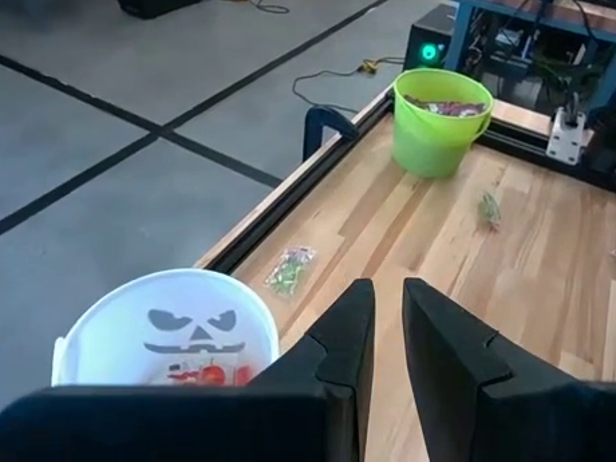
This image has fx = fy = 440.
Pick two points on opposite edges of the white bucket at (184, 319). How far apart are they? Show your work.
Actual size ≈ 14.3 cm
Edges: (72, 327), (274, 325)
Size in the image = √((274 − 72)² + (327 − 325)²) = 202 px
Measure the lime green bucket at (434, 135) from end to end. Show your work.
Actual size ≈ 17.3 cm
Edges: (441, 176), (443, 70)
Size in the image = √((443 − 441)² + (176 − 70)²) = 106 px
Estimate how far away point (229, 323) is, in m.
0.38
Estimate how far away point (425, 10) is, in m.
3.95
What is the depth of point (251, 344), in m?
0.38
